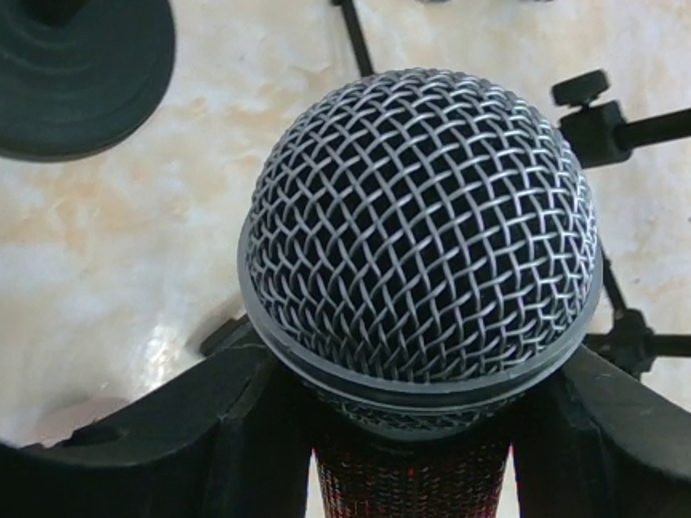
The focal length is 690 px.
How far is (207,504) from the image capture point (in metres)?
0.071

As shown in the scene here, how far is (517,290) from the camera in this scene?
81 mm

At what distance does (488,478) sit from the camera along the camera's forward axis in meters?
0.119

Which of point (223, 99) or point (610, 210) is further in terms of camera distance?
point (610, 210)

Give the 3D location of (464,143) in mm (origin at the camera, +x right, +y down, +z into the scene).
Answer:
(15, -14, 83)

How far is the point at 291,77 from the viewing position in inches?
13.77

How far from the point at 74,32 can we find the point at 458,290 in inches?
9.40

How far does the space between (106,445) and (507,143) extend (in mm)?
56

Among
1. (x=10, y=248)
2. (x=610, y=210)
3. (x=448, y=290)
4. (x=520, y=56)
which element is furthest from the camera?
(x=610, y=210)

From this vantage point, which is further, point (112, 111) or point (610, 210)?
point (610, 210)

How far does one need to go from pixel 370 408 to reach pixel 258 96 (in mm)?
270

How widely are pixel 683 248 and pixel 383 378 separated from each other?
0.592 meters

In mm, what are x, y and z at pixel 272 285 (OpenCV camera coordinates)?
(-9, 3, 90)

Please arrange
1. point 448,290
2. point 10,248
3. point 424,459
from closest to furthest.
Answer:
point 448,290 < point 424,459 < point 10,248

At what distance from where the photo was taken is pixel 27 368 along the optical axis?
271mm

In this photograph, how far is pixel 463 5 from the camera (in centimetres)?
43.4

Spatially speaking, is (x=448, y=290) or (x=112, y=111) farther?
(x=112, y=111)

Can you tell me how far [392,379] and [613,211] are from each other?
48.9cm

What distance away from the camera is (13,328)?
10.59 inches

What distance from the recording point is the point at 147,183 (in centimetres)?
30.3

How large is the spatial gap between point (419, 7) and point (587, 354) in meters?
0.350

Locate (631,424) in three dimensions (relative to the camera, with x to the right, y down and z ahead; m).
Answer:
(0.033, 0.019, 0.077)

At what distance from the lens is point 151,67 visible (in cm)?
29.1
